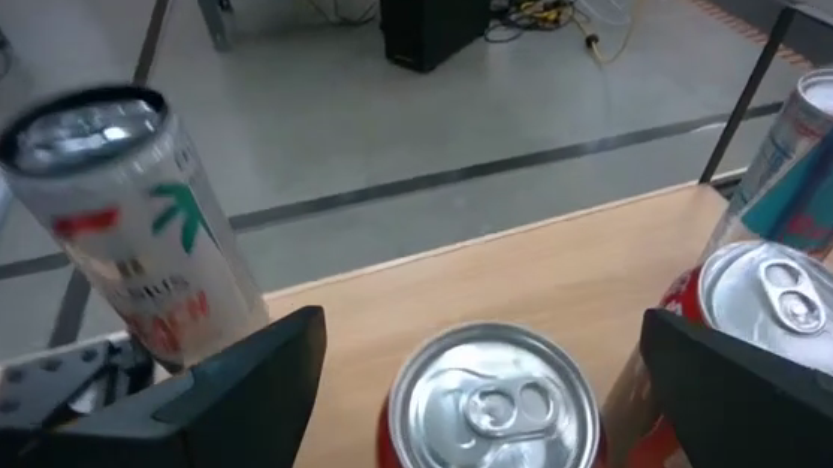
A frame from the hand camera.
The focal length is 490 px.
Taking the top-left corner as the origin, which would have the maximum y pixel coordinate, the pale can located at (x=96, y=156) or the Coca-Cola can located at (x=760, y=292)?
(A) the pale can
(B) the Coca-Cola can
B

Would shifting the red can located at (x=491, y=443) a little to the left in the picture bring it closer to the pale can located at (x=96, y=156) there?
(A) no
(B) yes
B

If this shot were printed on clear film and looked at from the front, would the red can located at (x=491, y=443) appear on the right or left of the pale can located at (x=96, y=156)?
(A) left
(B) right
B

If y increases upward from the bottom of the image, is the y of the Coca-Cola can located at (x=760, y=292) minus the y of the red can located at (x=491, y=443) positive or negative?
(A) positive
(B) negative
A

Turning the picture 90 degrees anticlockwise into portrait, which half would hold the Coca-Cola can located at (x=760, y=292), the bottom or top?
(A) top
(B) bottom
A

